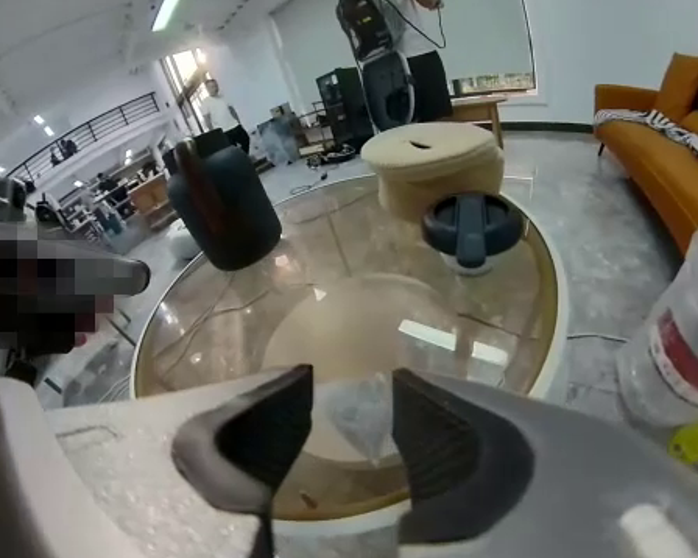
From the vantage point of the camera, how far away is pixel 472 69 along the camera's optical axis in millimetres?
1913

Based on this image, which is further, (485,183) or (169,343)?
(169,343)

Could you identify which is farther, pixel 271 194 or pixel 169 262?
pixel 271 194

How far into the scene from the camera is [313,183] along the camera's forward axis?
2273 mm

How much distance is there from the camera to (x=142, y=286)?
143 millimetres

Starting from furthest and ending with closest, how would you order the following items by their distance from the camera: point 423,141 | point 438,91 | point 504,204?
point 438,91 → point 423,141 → point 504,204

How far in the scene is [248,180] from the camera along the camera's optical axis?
0.303 meters

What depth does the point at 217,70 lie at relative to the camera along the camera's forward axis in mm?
3607

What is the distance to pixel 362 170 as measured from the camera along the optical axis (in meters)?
2.131

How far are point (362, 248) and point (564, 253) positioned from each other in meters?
0.794

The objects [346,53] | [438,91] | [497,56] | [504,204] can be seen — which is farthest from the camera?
[346,53]

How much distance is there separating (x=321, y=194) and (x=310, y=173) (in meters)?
2.333

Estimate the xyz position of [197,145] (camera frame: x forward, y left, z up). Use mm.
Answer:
(242, 196, 166)

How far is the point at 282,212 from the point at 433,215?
17.81 inches

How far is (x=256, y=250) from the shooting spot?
337 millimetres

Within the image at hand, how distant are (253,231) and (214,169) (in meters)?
0.102

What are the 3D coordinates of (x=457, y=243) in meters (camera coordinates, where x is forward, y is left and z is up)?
(0.165, -0.080, 0.025)

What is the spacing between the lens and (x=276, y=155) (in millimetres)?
3813

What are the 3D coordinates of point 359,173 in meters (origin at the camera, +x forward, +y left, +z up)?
(2.097, -0.098, 0.996)

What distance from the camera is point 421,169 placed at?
8.87 inches

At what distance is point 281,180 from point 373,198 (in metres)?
2.799

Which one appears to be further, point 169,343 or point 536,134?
point 536,134

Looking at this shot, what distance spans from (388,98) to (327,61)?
2.881 metres
